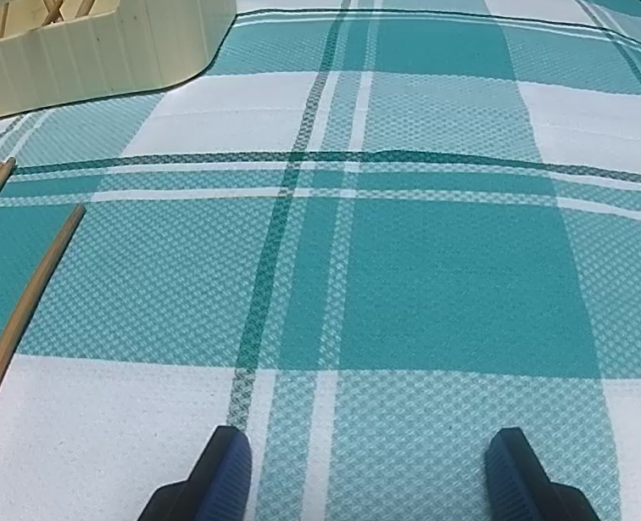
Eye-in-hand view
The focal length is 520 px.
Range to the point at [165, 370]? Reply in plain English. Depth: 139 mm.
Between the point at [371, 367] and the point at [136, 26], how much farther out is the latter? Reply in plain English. 92 mm more distance.
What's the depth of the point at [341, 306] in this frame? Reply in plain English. Looks like 151 mm.
